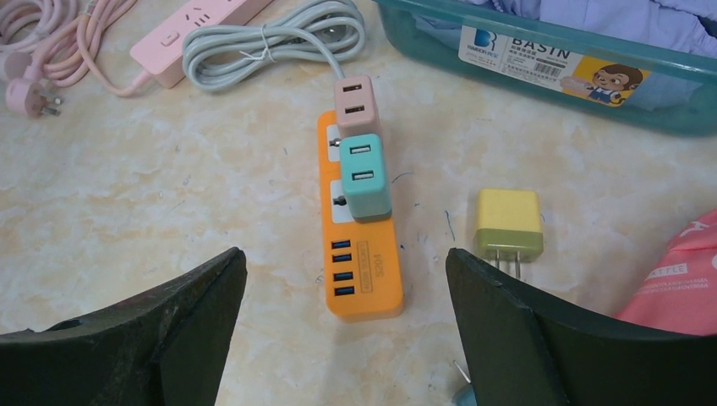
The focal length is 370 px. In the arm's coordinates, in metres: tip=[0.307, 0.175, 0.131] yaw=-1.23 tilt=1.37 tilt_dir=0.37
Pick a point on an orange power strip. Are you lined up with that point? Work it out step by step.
Orange power strip: at (362, 268)
Where the gripper would land if lowered vertically: (371, 305)
Offset right in the image ~ -0.006 m
Offset up in the image ~ 0.023 m
Image right, in the arm's axes = (cos(yaw), sin(yaw)) = (cos(-1.23), sin(-1.23)) = (0.334, -0.942)
Image up, in the arm's axes = (-sin(yaw), cos(yaw)) = (0.942, 0.334)
Move = offset right * image right + offset up * image up = -0.006 * (0.334, -0.942) + 0.023 * (0.942, 0.334) = (0.020, 0.013) m
Goal = tip + move = (0.307, 0.175) + (0.020, 0.013) = (0.327, 0.188) m
Length of the move = sqrt(0.020**2 + 0.013**2) = 0.024 m
Lined up (within 0.02 m)? 0.024 >= 0.02, so no
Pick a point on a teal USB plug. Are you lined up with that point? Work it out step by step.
Teal USB plug: at (364, 179)
Where the gripper would land if lowered vertically: (371, 305)
Offset right in the image ~ 0.003 m
Offset up in the image ~ 0.059 m
Image right, in the arm's axes = (cos(yaw), sin(yaw)) = (cos(-1.23), sin(-1.23)) = (0.334, -0.942)
Image up, in the arm's axes = (-sin(yaw), cos(yaw)) = (0.942, 0.334)
Move = offset right * image right + offset up * image up = 0.003 * (0.334, -0.942) + 0.059 * (0.942, 0.334) = (0.057, 0.017) m
Goal = tip + move = (0.307, 0.175) + (0.057, 0.017) = (0.364, 0.192) m
Length of the move = sqrt(0.057**2 + 0.017**2) = 0.059 m
Lined up (within 0.02 m)? 0.059 >= 0.02, so no
